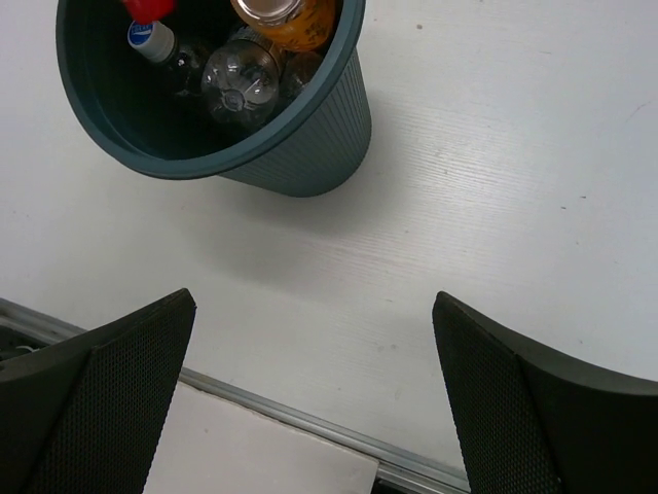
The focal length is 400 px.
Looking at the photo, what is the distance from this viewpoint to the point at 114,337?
9.8cm

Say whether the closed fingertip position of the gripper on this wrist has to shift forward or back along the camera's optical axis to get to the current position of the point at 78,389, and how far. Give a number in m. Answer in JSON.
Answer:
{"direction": "back", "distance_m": 0.067}

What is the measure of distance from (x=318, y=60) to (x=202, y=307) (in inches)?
13.30

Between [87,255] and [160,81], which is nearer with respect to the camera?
[160,81]

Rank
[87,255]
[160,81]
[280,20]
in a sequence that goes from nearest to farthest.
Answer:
[280,20] → [160,81] → [87,255]

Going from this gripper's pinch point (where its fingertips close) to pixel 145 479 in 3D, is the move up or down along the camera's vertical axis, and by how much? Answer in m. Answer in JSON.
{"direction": "down", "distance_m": 0.046}

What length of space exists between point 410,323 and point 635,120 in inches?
12.29

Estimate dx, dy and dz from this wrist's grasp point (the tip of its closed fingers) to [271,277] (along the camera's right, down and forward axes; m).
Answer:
(-0.065, 0.013, 0.352)

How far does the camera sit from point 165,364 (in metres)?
0.125

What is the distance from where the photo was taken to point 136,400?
4.22 inches

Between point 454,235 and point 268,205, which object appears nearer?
point 454,235

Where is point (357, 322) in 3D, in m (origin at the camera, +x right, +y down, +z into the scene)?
(0.033, 0.081, 0.469)

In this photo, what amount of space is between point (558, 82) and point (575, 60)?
0.028m

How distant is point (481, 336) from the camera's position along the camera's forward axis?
10.2 cm

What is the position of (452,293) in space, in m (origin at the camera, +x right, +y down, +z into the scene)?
(0.136, 0.045, 0.443)

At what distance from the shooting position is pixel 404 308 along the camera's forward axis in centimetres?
45.6

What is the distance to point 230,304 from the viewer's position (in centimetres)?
51.4

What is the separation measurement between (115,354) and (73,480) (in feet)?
0.087

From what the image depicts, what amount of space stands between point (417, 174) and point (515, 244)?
0.431 feet

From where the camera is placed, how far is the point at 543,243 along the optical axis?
42.2 cm

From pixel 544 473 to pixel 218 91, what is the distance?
12.68 inches

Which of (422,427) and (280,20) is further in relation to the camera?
(422,427)

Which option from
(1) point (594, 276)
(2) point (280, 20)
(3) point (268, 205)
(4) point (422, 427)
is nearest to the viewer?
(2) point (280, 20)

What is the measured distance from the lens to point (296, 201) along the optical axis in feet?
1.639

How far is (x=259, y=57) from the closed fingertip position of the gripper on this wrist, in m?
0.249

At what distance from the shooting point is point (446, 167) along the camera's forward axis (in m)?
0.455

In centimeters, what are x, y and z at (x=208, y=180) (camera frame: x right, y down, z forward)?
(-16.2, -9.7, 53.6)
